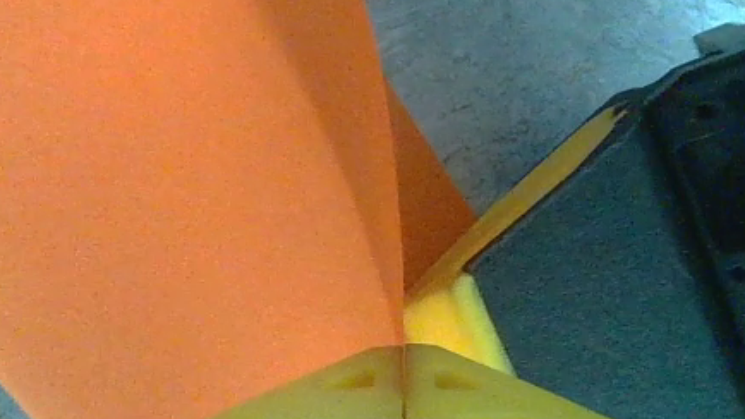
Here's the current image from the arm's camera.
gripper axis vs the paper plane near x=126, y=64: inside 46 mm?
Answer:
No.
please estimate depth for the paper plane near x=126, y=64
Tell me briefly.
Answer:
127 mm.
